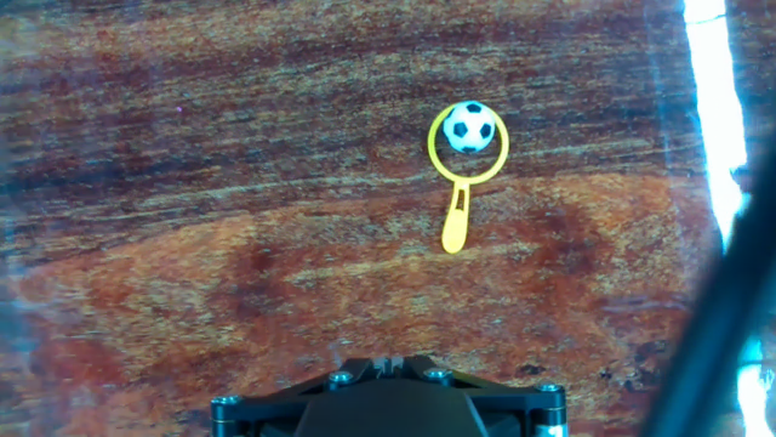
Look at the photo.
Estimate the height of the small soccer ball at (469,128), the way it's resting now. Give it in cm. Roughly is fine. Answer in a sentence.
Its top is 3 cm up.

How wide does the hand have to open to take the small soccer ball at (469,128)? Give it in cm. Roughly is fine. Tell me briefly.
Close to 3 cm.

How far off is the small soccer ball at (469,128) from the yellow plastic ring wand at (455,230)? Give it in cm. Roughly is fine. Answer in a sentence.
I get 7 cm.

